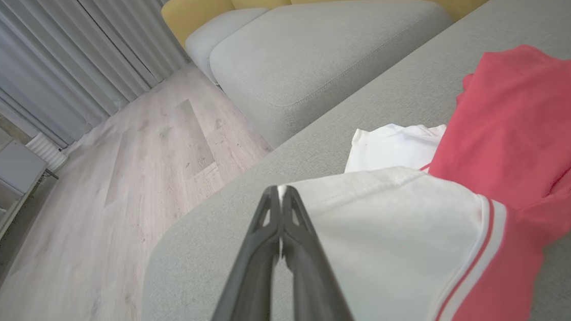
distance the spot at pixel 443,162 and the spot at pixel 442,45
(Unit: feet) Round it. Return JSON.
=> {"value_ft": 1}
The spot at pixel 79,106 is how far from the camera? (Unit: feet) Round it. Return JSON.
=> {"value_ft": 10}
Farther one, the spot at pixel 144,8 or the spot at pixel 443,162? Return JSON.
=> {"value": "spot at pixel 144,8"}
